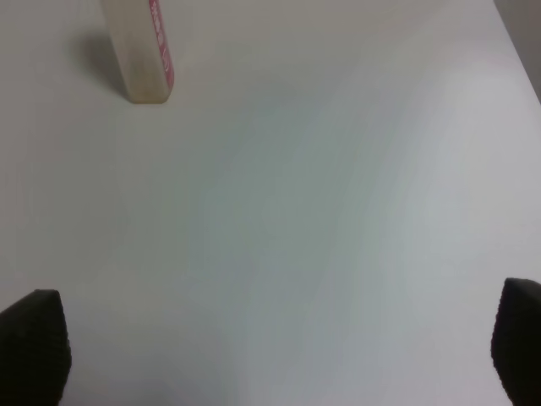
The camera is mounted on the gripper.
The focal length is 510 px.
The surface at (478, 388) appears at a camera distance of 32.0 centimeters.
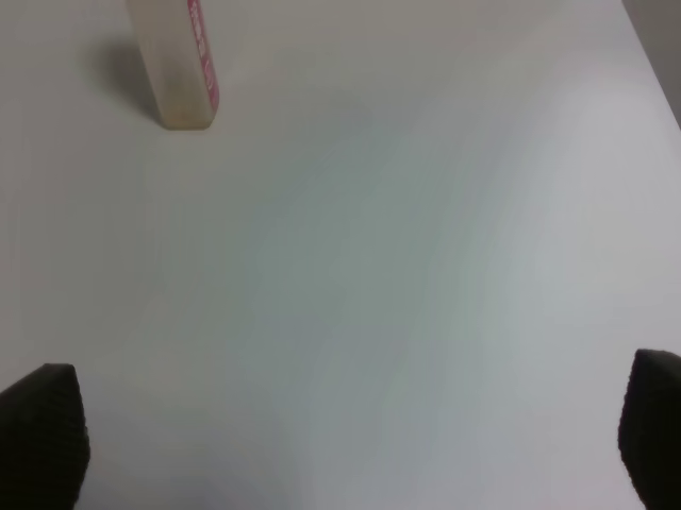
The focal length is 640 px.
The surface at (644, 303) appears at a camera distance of 39.4 centimeters.
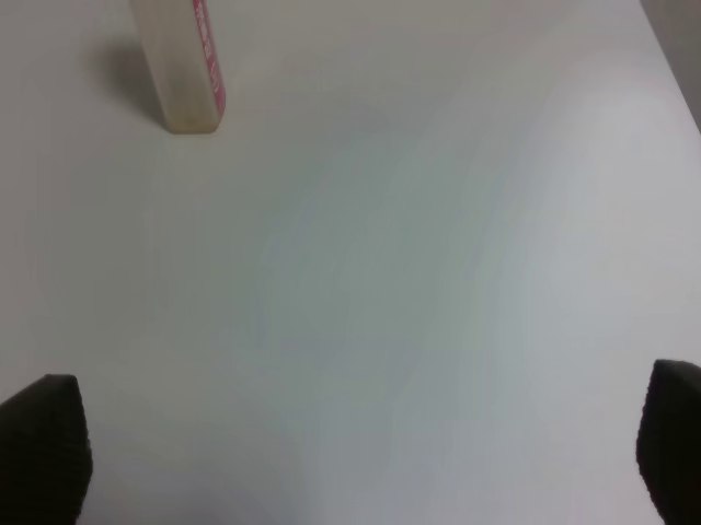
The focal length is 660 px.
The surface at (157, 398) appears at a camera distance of 36.1 centimeters.
